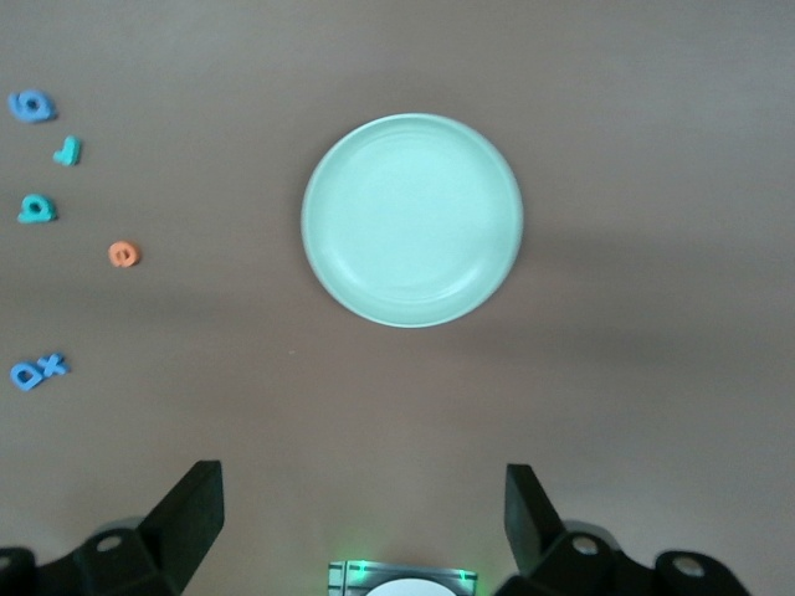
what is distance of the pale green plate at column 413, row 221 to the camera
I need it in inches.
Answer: 18.1 inches
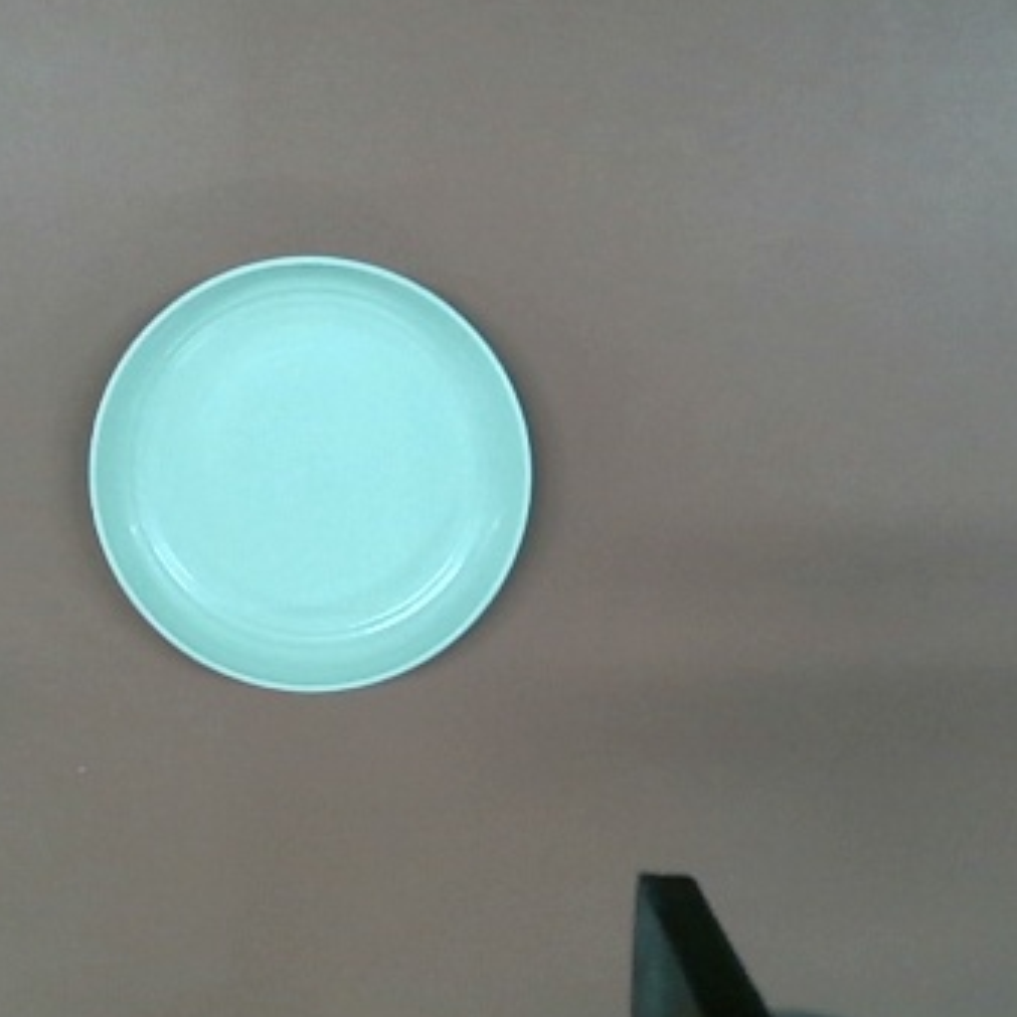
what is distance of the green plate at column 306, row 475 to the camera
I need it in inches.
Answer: 21.5 inches
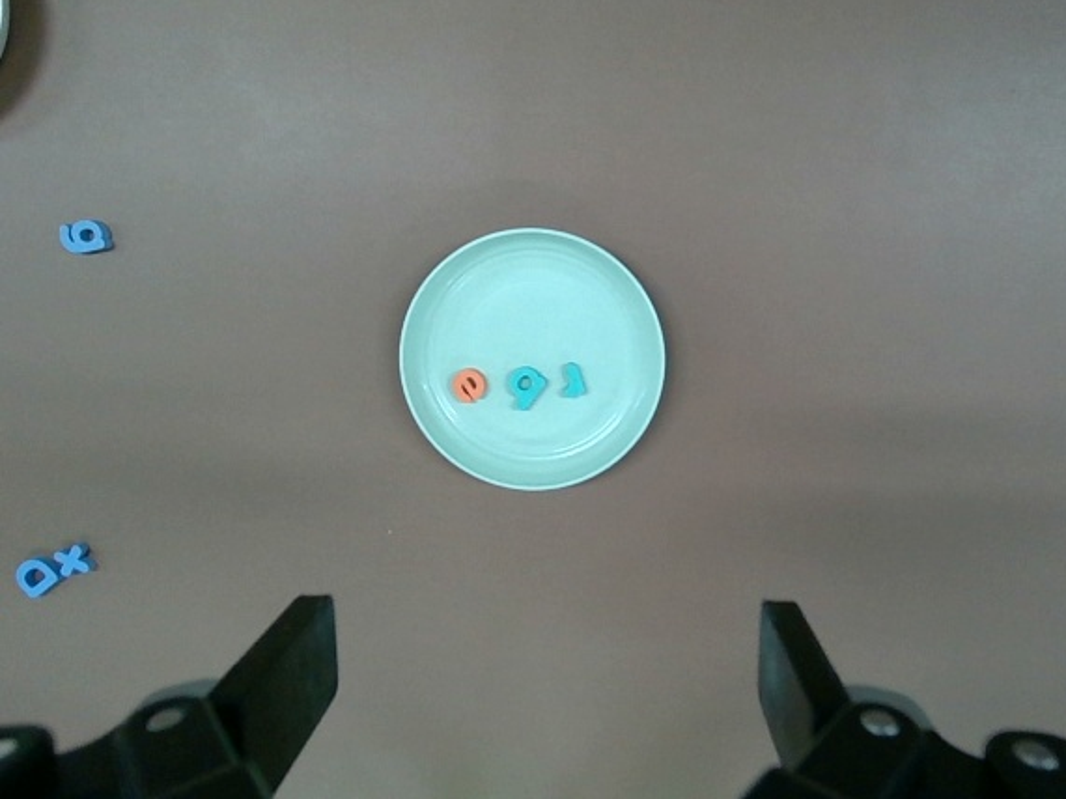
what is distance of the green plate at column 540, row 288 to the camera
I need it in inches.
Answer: 21.7 inches
